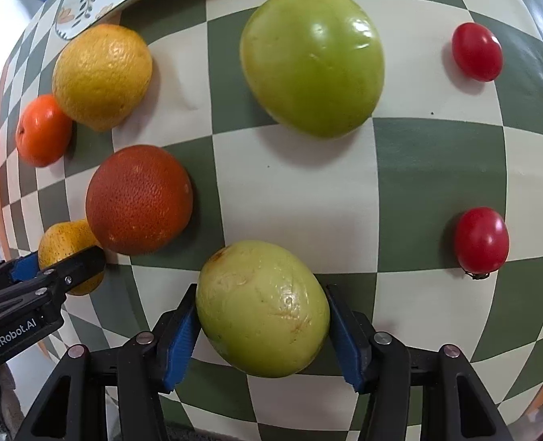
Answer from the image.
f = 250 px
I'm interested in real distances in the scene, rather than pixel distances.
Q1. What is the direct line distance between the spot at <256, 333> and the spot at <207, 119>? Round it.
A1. The distance separating the spot at <256, 333> and the spot at <207, 119> is roughly 10 cm.

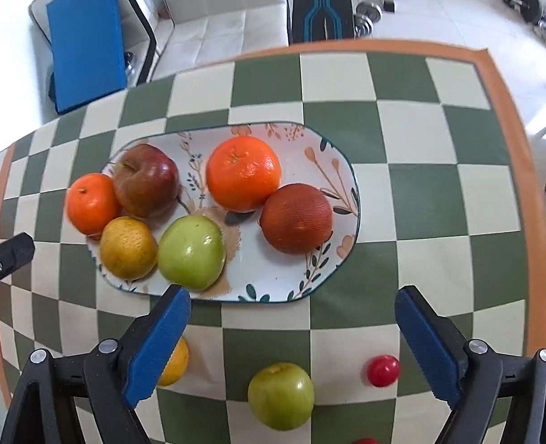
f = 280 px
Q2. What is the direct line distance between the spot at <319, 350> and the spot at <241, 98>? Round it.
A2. The distance separating the spot at <319, 350> and the spot at <241, 98> is roughly 26 cm.

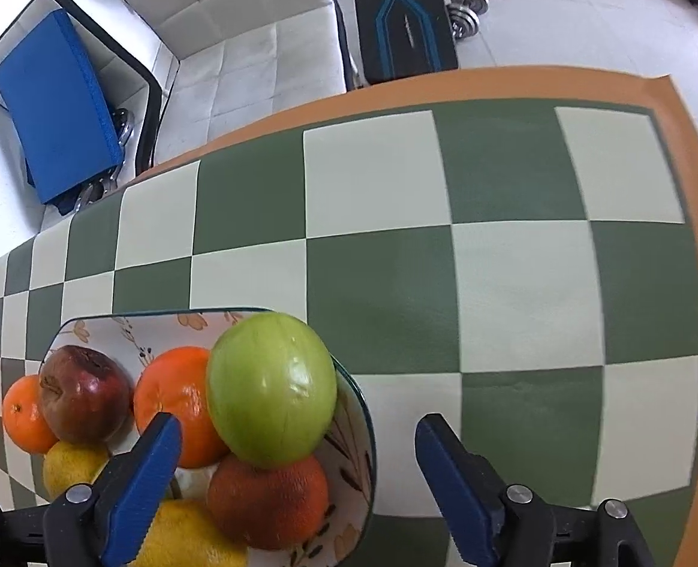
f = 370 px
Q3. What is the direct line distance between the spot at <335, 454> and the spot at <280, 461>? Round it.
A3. The distance separating the spot at <335, 454> and the spot at <280, 461> is roughly 5 cm.

